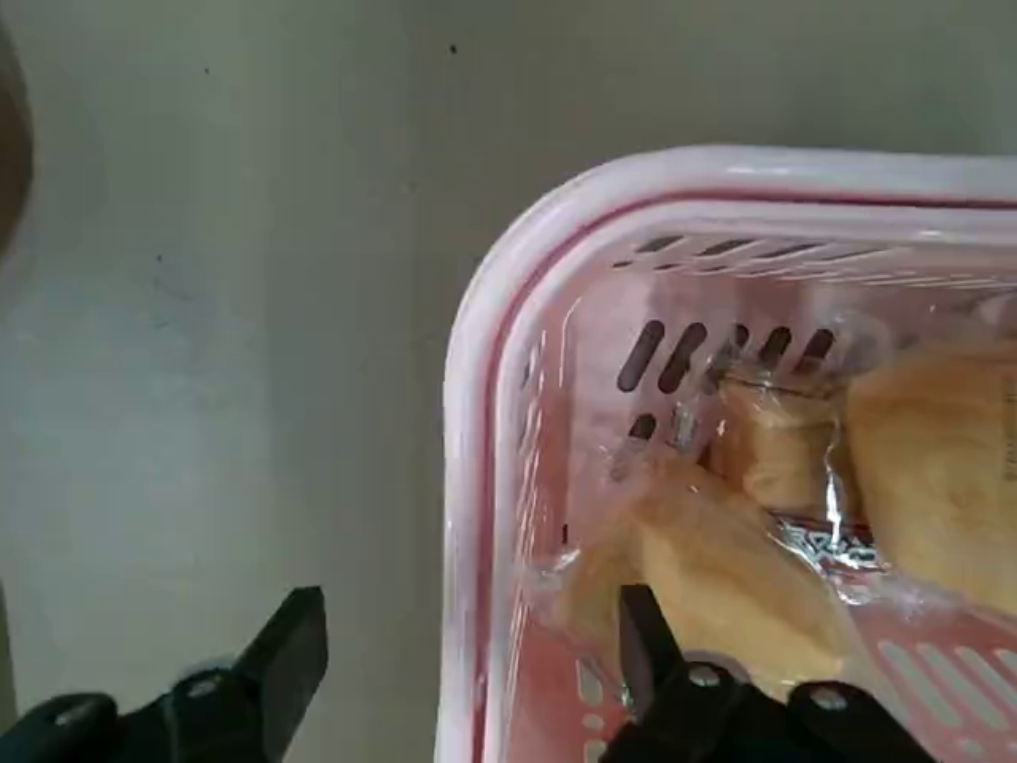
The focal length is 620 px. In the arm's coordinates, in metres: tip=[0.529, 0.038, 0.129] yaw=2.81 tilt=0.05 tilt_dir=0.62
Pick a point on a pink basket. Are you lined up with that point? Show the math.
Pink basket: at (479, 463)
Where the gripper would land: (476, 599)
Gap right in the image ≈ 0.004 m
Gap up in the image ≈ 0.045 m
Image right, in the arm's axes = (cos(yaw), sin(yaw)) = (cos(2.81), sin(2.81)) = (-0.946, 0.326)
Image up, in the arm's axes = (-sin(yaw), cos(yaw)) = (-0.326, -0.946)
Move = gap right × image right + gap up × image up = 0.004 × (-0.946, 0.326) + 0.045 × (-0.326, -0.946) = (-0.018, -0.041) m
New position = tip + move = (0.529, 0.038) + (-0.018, -0.041) = (0.511, -0.003) m
Length of the move = √((-0.018)² + (-0.041)²) = 0.045 m
Lined up (within 0.02 m)? 0.045 ≥ 0.02, so no
